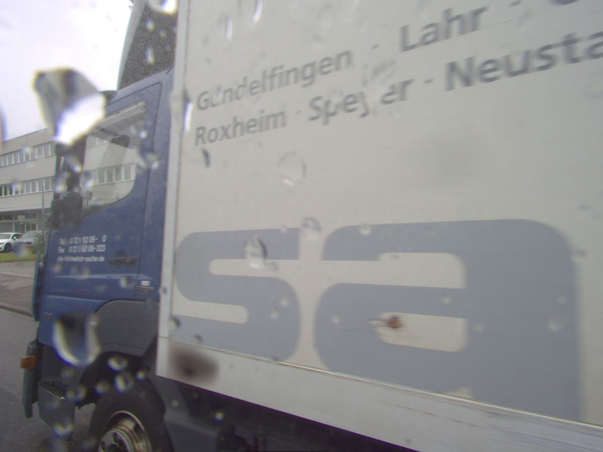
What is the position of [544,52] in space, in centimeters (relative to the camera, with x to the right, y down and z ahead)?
(77, -53, 122)

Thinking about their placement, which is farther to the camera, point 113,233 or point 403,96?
point 113,233

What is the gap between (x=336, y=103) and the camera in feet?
4.26

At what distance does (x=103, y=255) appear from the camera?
215 cm

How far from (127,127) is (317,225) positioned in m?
1.98

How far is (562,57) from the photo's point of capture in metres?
1.21

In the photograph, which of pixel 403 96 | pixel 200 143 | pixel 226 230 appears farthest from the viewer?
pixel 200 143

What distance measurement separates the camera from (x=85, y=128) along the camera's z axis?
2275mm

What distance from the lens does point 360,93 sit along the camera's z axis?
1.35 m

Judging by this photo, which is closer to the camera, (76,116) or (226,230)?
(226,230)

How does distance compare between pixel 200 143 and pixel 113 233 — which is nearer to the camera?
pixel 200 143

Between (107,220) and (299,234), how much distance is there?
1.30 meters

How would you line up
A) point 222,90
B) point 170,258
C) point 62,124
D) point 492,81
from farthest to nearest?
point 62,124 → point 170,258 → point 222,90 → point 492,81

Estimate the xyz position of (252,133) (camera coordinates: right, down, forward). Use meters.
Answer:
(-0.18, -0.33, 1.38)

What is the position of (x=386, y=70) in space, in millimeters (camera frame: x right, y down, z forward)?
(270, -479, 1210)

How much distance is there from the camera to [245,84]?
4.10 ft

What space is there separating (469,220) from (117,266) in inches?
72.6

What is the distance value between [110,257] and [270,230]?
109 cm

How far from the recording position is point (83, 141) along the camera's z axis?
2285 millimetres

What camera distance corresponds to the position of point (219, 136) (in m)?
1.34

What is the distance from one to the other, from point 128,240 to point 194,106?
3.22 ft

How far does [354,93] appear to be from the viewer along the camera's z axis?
1.27m

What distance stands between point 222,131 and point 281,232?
1.68 feet
